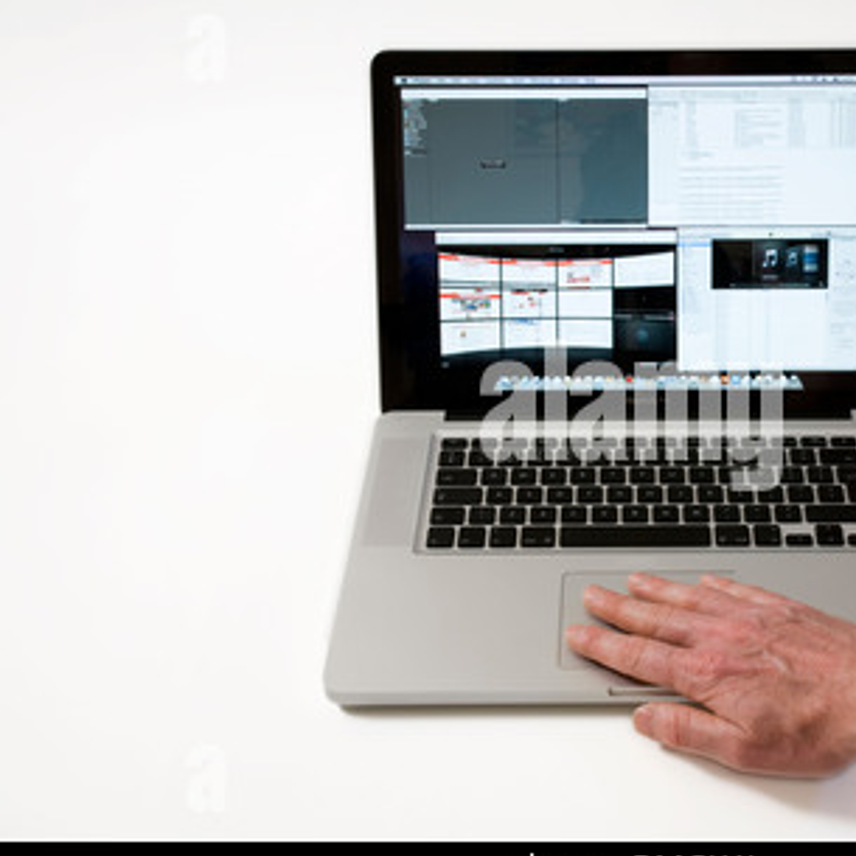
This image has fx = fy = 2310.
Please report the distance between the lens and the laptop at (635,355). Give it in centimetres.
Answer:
about 152 cm
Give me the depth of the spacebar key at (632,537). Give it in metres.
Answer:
about 1.40 m
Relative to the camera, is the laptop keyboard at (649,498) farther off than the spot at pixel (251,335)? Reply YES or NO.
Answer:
NO
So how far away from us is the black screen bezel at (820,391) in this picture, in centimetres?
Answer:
about 152 cm
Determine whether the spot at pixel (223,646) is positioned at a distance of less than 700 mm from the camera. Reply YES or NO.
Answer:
NO
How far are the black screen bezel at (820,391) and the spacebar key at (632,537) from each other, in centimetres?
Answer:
about 20 cm
